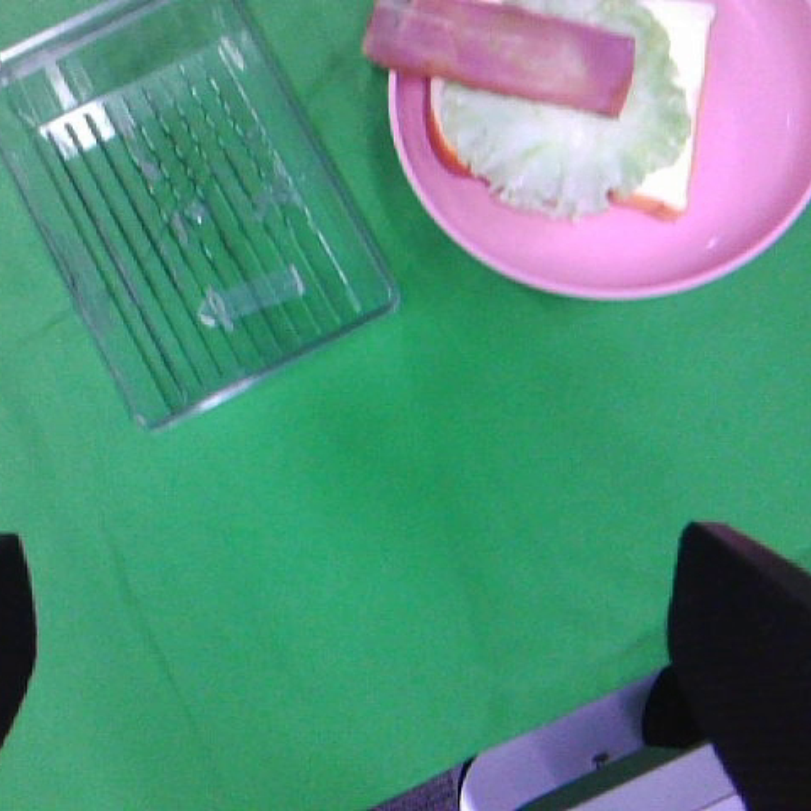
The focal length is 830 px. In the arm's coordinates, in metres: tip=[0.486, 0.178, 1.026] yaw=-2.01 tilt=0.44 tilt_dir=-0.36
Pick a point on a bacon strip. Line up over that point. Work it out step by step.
Bacon strip: pixel (509, 49)
Where the gripper would land: (358, 479)
Gap right in the image ≈ 0.070 m
Gap up in the image ≈ 0.206 m
Image right, in the arm's axes = (cos(yaw), sin(yaw)) = (cos(-2.01), sin(-2.01)) = (-0.425, -0.905)
Image up, in the arm's axes = (-sin(yaw), cos(yaw)) = (0.905, -0.425)
Move = gap right × image right + gap up × image up = 0.070 × (-0.425, -0.905) + 0.206 × (0.905, -0.425) = (0.157, -0.151) m
Target = tip + move = (0.486, 0.178) + (0.157, -0.151) = (0.643, 0.027) m
Distance to move = √(0.157² + (-0.151)²) = 0.218 m
Lined up to begin with (within 0.02 m)? 0.218 ≥ 0.02, so no
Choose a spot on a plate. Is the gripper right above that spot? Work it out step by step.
Plate: pixel (771, 93)
Where the gripper would land: (358, 479)
Gap right in the image ≈ 0.203 m
Gap up in the image ≈ 0.194 m
Image right, in the arm's axes = (cos(yaw), sin(yaw)) = (cos(-2.01), sin(-2.01)) = (-0.425, -0.905)
Image up, in the arm's axes = (-sin(yaw), cos(yaw)) = (0.905, -0.425)
Move = gap right × image right + gap up × image up = 0.203 × (-0.425, -0.905) + 0.194 × (0.905, -0.425) = (0.089, -0.266) m
Target = tip + move = (0.486, 0.178) + (0.089, -0.266) = (0.575, -0.088) m
Distance to move = √(0.089² + (-0.266)²) = 0.280 m
Lined up (within 0.02 m)? 0.280 ≥ 0.02, so no
